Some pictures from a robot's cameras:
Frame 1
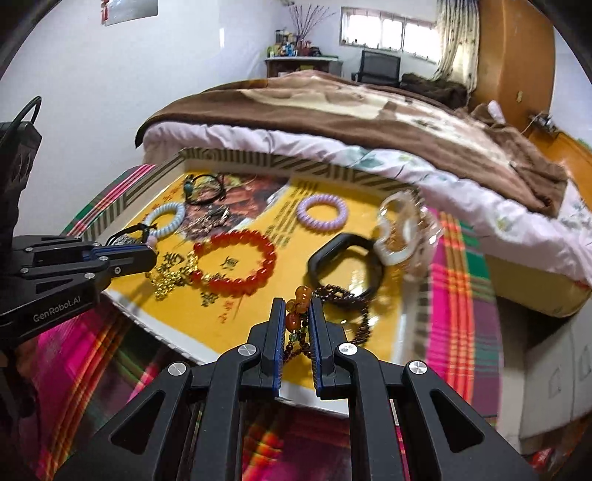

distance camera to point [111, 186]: 30.6 centimetres.
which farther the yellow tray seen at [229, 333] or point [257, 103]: Point [257, 103].
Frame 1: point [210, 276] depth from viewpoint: 17.0 centimetres.
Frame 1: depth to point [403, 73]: 166.6 centimetres.
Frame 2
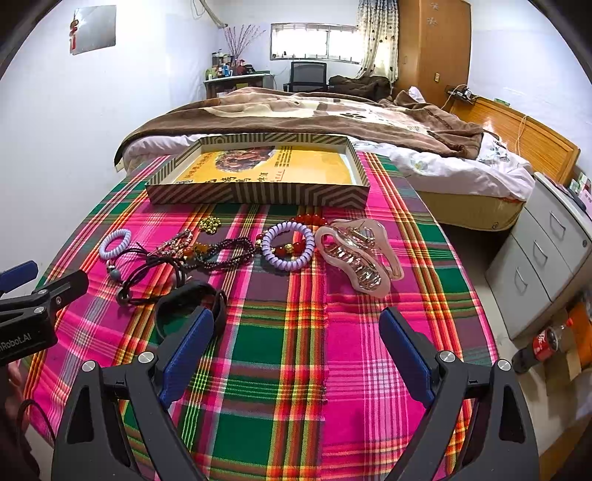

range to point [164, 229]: 26.2 centimetres.
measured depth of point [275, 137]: 44.5 centimetres.
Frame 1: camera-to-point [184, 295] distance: 16.6 centimetres.
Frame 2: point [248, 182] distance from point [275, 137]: 23.2 centimetres.
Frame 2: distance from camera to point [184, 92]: 171.0 centimetres.
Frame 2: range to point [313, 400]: 13.0 centimetres.
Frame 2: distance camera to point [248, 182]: 27.2 centimetres.
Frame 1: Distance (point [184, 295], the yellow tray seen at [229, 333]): 5.2 centimetres.
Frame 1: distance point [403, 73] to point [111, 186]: 265.5 centimetres.
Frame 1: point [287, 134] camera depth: 51.9 centimetres.
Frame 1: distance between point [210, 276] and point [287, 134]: 46.6 centimetres.
